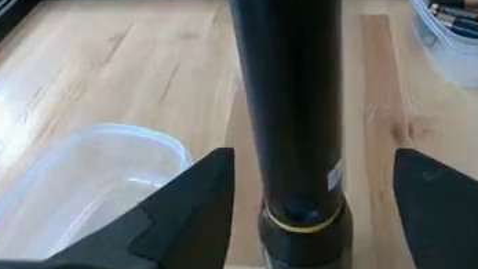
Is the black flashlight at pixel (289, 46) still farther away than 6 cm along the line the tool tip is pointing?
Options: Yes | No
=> No
